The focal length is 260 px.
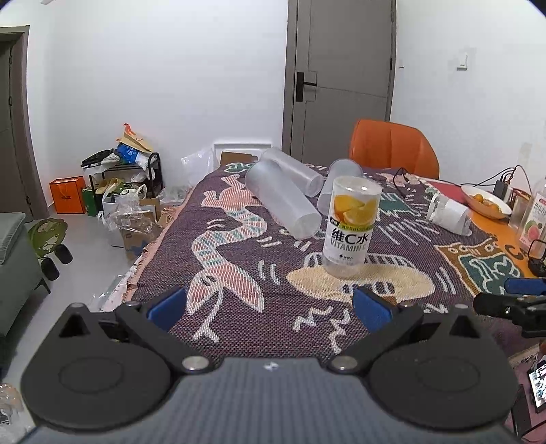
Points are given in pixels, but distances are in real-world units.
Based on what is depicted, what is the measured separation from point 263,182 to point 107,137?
1.987 meters

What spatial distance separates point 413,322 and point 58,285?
182.7 centimetres

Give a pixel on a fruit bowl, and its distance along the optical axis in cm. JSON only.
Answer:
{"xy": [486, 204], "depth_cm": 57.4}

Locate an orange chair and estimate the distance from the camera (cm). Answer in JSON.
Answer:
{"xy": [393, 148], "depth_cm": 101.3}

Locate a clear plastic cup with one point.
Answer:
(349, 225)

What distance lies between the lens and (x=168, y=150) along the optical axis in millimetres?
1862

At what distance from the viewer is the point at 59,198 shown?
5.959ft

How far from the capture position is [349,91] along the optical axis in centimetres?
168.3

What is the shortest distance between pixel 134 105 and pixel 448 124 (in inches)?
86.49

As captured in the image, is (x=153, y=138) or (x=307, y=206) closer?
(x=307, y=206)

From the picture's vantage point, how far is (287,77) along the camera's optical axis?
5.323ft

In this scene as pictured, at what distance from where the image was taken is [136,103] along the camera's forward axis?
1.637 m

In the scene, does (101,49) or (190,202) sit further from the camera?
(101,49)

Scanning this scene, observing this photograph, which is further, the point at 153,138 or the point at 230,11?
the point at 153,138

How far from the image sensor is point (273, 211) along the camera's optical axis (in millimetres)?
449

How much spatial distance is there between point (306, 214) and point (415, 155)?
0.915 metres

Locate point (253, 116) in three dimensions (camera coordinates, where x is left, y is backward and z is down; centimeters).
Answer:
(12.8, -178.5, -83.8)

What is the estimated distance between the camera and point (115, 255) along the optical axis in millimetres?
1489

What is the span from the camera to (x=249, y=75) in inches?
63.80

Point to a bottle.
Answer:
(532, 222)

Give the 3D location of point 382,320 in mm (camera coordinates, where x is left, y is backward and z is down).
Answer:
(-49, -99, 41)

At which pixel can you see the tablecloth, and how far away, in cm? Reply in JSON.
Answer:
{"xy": [238, 259], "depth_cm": 35.6}
